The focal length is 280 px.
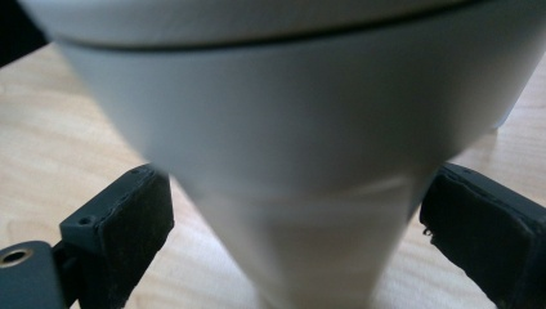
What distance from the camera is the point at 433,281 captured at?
0.434 ft

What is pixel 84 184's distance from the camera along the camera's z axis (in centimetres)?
22.3

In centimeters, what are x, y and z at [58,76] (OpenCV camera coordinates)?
(-30.1, -10.9, 39.0)

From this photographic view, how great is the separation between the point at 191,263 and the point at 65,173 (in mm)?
158

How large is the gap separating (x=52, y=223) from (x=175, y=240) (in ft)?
0.333

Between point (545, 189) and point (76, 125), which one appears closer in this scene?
point (545, 189)

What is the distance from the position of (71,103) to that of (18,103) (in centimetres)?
8.4

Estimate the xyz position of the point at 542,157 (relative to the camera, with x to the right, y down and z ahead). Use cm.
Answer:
(16.5, 0.2, 17.0)

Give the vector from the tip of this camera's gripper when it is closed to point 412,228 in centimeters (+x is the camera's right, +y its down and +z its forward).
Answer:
(6.8, 3.4, 4.0)

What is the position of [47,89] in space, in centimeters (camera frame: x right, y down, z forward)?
(-29.7, -8.5, 36.6)

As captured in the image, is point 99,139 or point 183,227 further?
point 99,139

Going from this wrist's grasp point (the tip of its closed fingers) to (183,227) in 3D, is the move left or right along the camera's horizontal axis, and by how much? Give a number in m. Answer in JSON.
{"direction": "left", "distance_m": 0.066}

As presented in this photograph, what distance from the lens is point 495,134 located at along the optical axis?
189mm

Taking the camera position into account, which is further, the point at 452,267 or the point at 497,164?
the point at 497,164

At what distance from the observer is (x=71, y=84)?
0.364m

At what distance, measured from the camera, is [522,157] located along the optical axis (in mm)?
173

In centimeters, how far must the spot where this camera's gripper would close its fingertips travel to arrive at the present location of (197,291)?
9.0

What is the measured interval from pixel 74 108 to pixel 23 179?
10.5 cm

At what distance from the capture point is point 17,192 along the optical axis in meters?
0.229

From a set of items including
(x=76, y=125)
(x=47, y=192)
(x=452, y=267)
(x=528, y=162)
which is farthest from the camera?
(x=76, y=125)

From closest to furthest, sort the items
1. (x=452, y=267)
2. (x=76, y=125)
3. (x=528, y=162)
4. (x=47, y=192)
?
(x=452, y=267)
(x=528, y=162)
(x=47, y=192)
(x=76, y=125)

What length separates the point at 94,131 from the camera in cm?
27.4

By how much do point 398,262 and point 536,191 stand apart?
3.60 inches

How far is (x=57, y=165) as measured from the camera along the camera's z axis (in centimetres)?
24.7

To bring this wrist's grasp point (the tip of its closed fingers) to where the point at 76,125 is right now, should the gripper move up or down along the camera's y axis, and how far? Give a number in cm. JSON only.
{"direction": "up", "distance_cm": 3.6}

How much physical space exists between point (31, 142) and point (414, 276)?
0.350 metres

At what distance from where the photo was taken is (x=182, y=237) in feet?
0.571
